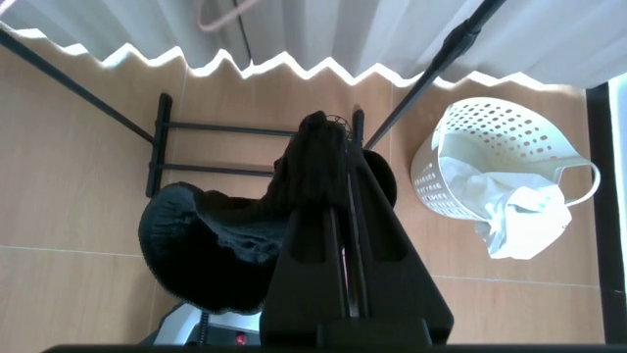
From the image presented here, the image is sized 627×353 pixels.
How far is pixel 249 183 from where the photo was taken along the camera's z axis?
1.201 m

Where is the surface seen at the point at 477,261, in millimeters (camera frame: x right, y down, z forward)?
(623, 324, 1196)

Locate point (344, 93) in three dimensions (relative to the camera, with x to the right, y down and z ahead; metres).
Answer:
(0.131, -0.327, 1.289)

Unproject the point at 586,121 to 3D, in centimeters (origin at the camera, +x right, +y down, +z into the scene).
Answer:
(112.6, -22.0, 130.5)

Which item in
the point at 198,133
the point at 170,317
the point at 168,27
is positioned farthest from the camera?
the point at 198,133

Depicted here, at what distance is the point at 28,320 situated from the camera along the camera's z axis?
3.496 feet

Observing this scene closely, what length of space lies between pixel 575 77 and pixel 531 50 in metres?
0.319

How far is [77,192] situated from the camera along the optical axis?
116.1cm

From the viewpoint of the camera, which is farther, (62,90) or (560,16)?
(62,90)

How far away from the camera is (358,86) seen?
129.8cm

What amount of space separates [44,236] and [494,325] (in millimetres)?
1648

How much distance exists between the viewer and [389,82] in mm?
1310

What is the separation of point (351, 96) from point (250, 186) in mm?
536

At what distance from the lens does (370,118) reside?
127.7cm

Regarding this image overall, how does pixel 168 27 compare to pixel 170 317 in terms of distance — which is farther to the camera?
pixel 168 27

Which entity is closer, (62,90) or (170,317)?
(170,317)

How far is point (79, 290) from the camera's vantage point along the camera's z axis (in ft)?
3.589

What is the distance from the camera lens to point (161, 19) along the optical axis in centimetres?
101.1

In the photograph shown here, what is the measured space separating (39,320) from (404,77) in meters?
1.584

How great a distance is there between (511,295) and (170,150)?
139.0cm

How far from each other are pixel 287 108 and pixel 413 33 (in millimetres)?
521

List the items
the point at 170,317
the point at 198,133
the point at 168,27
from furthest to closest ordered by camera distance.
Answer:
the point at 198,133 → the point at 168,27 → the point at 170,317

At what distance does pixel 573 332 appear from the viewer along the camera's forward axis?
1175 millimetres
